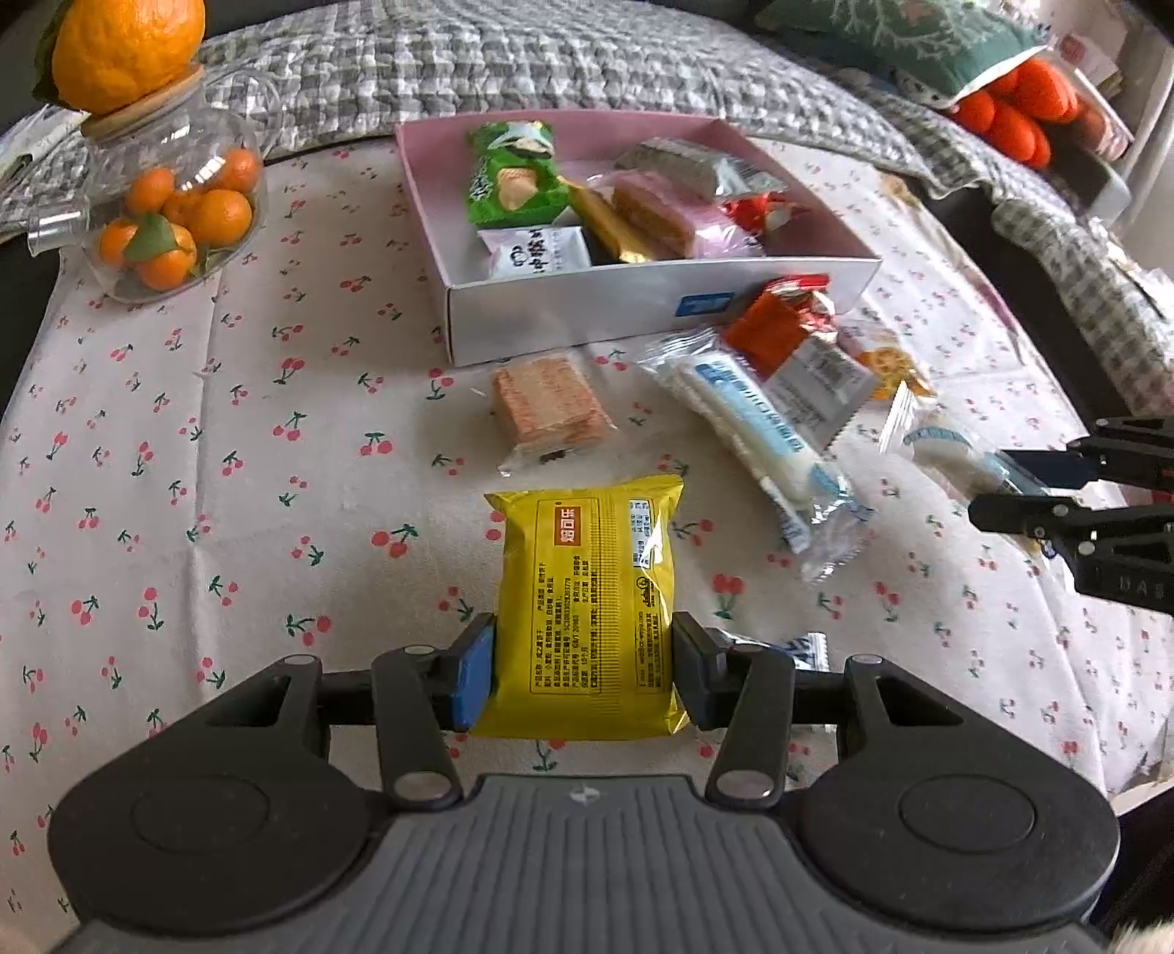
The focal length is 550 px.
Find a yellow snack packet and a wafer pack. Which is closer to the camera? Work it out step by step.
Yellow snack packet: pixel (587, 602), depth ≈ 14.2 cm
Wafer pack: pixel (550, 403), depth ≈ 21.1 cm
Comparison: 14.2 < 21.1
Closer to the camera: yellow snack packet
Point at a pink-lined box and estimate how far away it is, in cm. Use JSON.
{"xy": [646, 309], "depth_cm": 24.3}
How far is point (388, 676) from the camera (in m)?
0.088
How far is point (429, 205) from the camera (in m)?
0.299
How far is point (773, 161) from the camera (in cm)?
31.7
